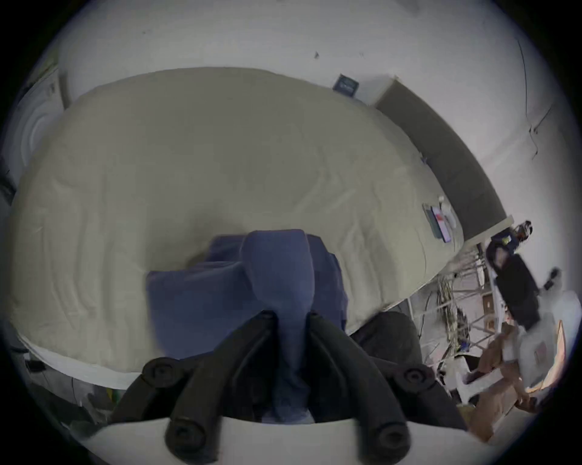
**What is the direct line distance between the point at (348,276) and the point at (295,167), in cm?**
24.4 cm

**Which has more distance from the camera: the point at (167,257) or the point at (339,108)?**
the point at (339,108)

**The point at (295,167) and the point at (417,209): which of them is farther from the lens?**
the point at (417,209)

